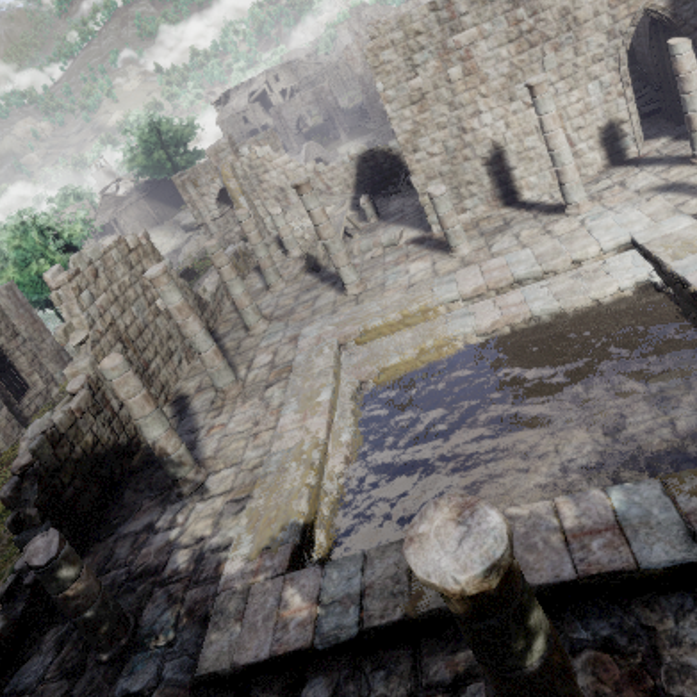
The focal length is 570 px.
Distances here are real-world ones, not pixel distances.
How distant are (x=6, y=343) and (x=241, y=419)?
18.9m

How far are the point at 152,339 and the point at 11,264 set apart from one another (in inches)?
850

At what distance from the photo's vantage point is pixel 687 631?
6.24 m

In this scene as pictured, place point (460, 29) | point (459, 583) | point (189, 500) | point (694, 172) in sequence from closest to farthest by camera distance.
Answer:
point (459, 583), point (189, 500), point (694, 172), point (460, 29)

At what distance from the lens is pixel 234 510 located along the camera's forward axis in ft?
37.9

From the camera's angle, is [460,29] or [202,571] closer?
[202,571]

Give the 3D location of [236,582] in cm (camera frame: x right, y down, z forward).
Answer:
(-175, 356, 939)

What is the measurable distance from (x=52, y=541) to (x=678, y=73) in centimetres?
1698

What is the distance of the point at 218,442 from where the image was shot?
1398cm

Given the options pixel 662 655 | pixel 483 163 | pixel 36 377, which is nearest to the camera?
pixel 662 655

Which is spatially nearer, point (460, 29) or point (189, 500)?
point (189, 500)

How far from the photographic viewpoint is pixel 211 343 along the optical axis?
1511cm

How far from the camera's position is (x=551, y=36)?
1610 cm

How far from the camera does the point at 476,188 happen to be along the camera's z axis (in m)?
18.6

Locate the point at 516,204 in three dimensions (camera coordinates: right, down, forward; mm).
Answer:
(5591, -4881, 18622)

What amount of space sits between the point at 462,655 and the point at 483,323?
791 centimetres

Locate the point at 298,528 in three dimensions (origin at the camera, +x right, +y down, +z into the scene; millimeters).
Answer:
(-823, 2881, 9792)

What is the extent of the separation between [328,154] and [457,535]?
59684 millimetres

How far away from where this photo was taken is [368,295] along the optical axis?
1727cm

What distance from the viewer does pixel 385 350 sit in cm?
1461

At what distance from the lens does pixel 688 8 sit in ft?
50.5

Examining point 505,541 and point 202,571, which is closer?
point 505,541

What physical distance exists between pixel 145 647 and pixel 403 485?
4.82m
